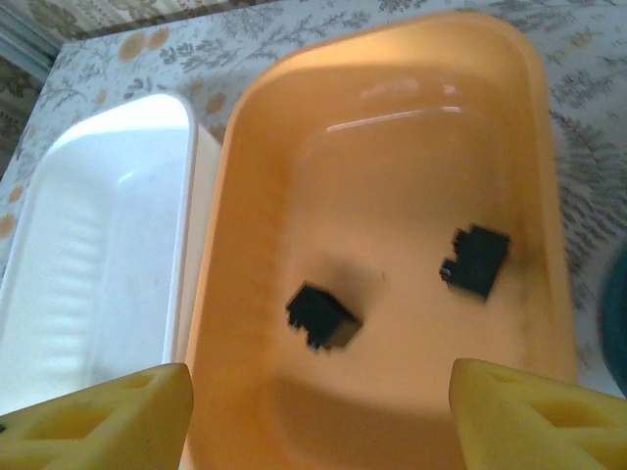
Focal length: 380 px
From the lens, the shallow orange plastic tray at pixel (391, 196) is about 237 mm away.
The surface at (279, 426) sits 220 mm from the camera.
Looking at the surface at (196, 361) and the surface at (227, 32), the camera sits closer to the surface at (196, 361).
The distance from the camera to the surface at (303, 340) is 231 mm.
